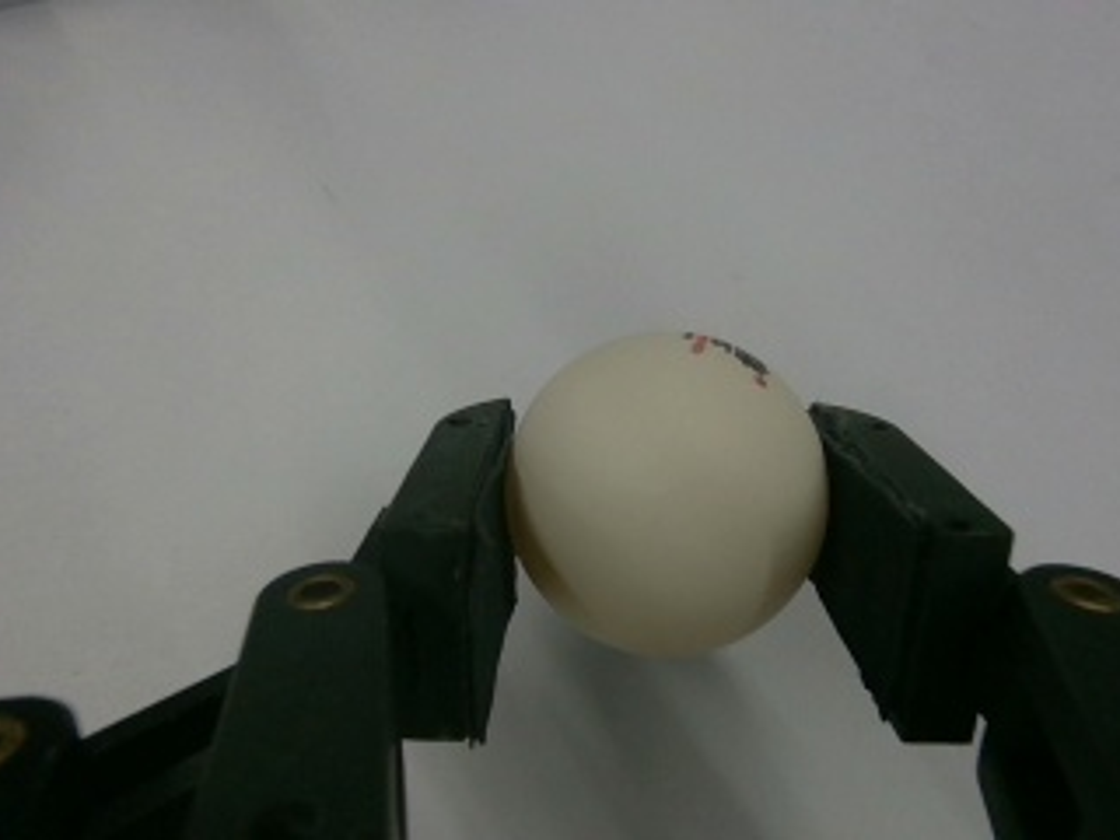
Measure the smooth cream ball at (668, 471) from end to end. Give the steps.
Real size ≈ 3.2 cm
Edges: (668, 334), (668, 652)
Size in pixels = 652 − 334 = 318 px
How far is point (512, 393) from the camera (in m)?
0.15
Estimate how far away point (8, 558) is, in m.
0.13
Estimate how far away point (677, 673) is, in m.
0.13
